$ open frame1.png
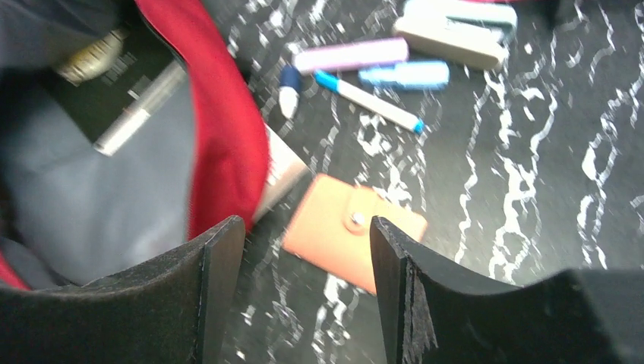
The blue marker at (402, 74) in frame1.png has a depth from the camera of 13 inches.
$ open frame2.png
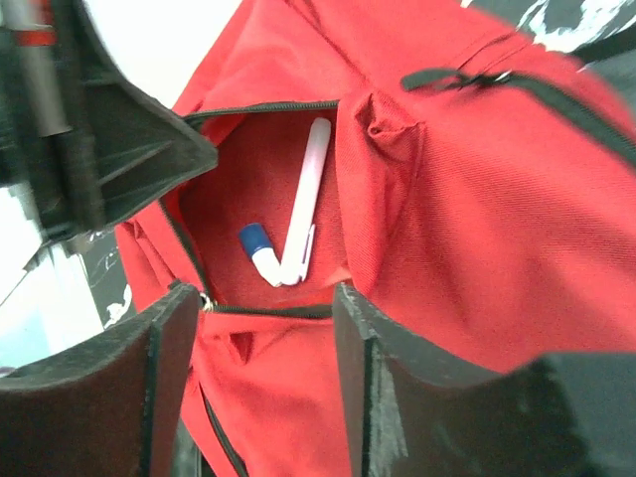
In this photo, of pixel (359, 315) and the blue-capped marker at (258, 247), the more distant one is the blue-capped marker at (258, 247).
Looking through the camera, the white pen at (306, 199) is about 12 inches away.
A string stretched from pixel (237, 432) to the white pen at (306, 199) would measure 6 inches.
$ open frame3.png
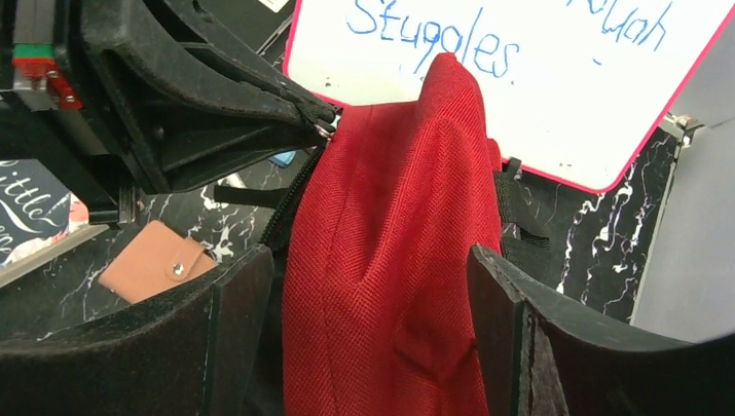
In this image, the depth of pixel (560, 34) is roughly 18 inches.
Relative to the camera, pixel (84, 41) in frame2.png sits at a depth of 6 inches.
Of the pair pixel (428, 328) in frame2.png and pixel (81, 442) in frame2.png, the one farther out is pixel (428, 328) in frame2.png.
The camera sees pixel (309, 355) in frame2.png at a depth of 11 inches.
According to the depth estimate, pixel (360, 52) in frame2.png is 10 inches from the camera.
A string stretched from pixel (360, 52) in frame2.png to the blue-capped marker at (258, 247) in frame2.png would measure 6 inches.
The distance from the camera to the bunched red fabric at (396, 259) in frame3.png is 6 inches.
